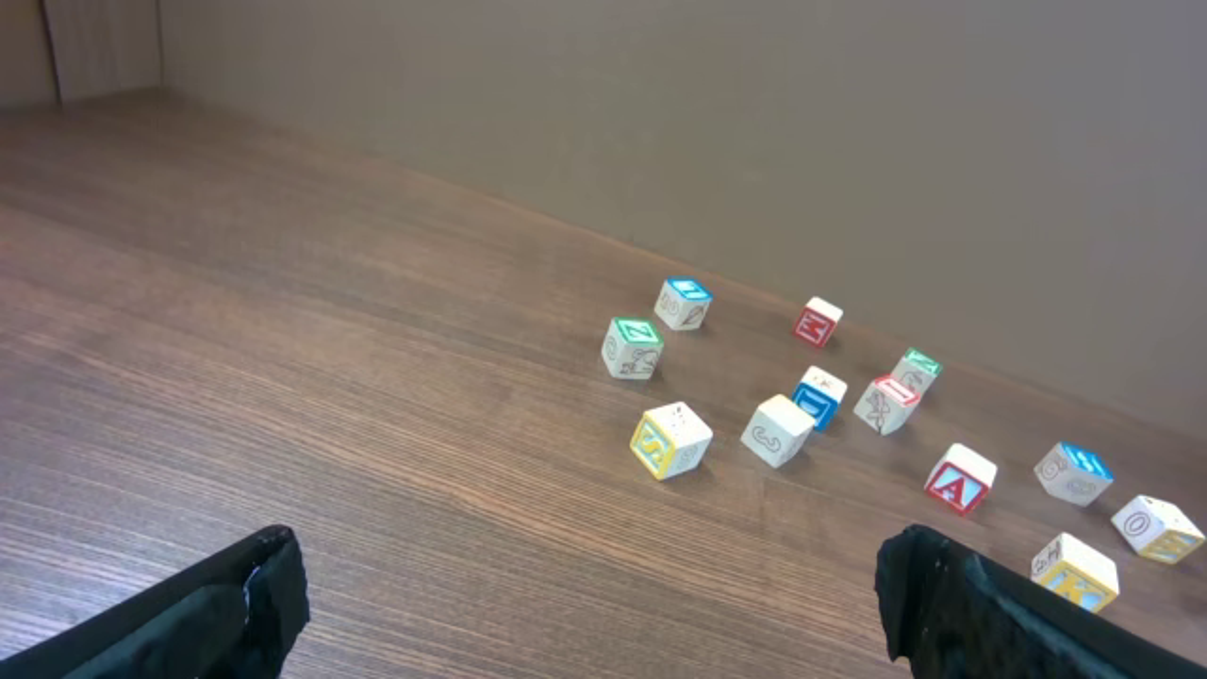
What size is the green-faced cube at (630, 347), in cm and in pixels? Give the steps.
Actual size ≈ 4.1 cm
Edge pixels: (602, 347), (662, 347)
Size in pixels = 662 - 602 = 60 px
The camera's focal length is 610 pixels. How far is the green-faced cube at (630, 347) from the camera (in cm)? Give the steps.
Distance = focal length × actual size / size in pixels = 610 × 4.1 / 60 = 41.7 cm
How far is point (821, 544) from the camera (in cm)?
34.0
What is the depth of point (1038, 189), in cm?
52.4
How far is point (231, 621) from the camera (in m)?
0.077
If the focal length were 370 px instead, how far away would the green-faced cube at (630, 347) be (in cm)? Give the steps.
Distance = focal length × actual size / size in pixels = 370 × 4.1 / 60 = 25.3 cm
